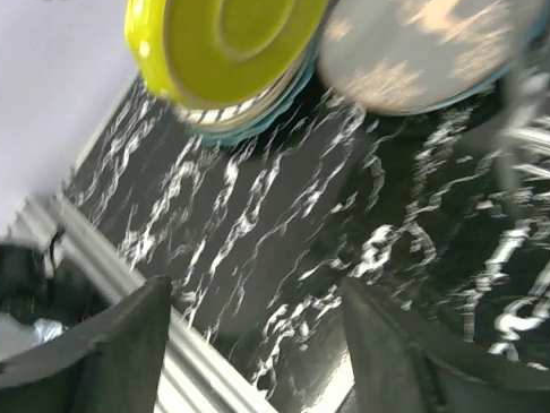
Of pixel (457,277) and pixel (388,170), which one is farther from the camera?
pixel (388,170)

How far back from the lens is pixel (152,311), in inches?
4.9 inches

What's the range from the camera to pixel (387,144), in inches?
17.8 inches

